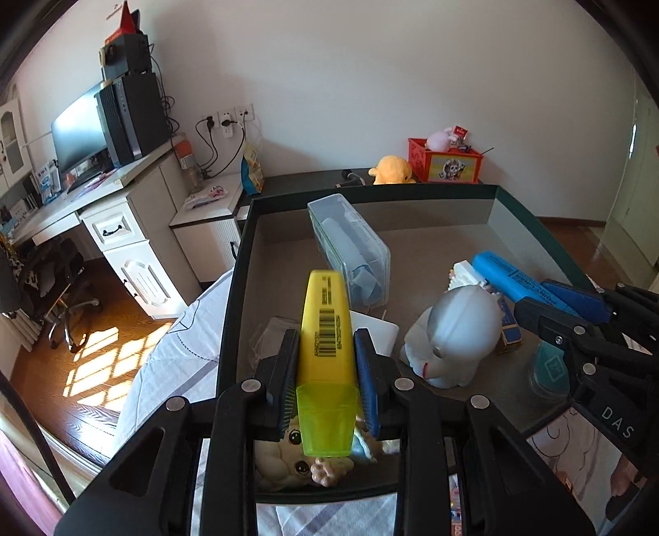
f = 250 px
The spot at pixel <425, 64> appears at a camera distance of 82.7 cm.
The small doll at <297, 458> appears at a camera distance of 9.6 cm.
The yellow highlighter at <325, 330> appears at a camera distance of 11.3 cm.
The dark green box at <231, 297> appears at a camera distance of 14.7 cm.
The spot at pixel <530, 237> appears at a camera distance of 19.7 cm.
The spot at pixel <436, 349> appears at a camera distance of 11.6 cm.
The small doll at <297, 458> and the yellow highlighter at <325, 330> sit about 6.5 cm from each other.
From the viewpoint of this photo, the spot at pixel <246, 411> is 6.7 cm away.
